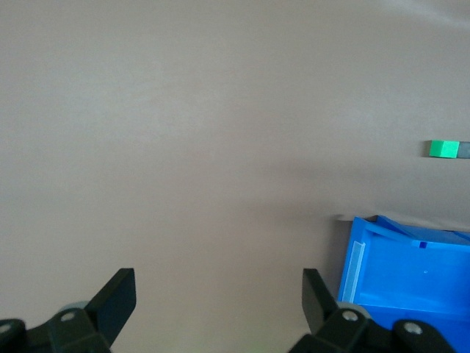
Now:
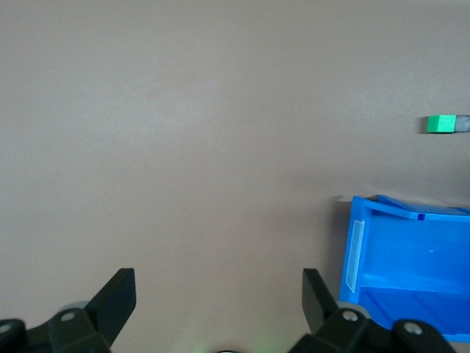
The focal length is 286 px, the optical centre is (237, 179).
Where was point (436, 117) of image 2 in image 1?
[440, 142]
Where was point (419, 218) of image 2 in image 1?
[421, 246]
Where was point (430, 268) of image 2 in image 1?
[424, 289]
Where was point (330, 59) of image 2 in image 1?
[338, 78]
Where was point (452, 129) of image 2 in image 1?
[454, 155]
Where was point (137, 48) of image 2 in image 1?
[141, 54]
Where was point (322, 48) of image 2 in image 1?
[331, 66]
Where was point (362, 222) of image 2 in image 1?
[362, 244]
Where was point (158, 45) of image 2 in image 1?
[164, 52]
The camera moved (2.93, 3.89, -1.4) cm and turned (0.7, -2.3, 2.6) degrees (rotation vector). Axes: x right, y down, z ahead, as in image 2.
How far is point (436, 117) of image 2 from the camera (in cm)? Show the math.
In image 1: (440, 142)
Lens distortion: small
Corrected for the turn = (440, 142) rotated by (-0.7, 2.3, -2.6) degrees = (456, 135)
Shift in x = 456 - 436 = 20 px
Pixels from centre = 456 - 237 = 219 px
Depth = (focal length · move right - pixels from centre · move ahead) / shift = (286 · 2.93 - 219 · (-1.4)) / 20 = (837.98 - (-306.6)) / 20 = 1144.58 / 20 = 57.2 cm
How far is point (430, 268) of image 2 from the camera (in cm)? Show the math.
In image 1: (424, 289)
Lens distortion: small
Corrected for the turn = (424, 289) rotated by (-0.7, 2.3, -2.6) degrees = (447, 287)
Shift in y = 287 - 268 = 19 px
Pixels from centre = 287 - 179 = 108 px
Depth = (focal length · move down - pixels from centre · move ahead) / shift = (286 · 3.89 - 108 · (-1.4)) / 19 = (1112.54 - (-151.2)) / 19 = 1263.74 / 19 = 66.5 cm
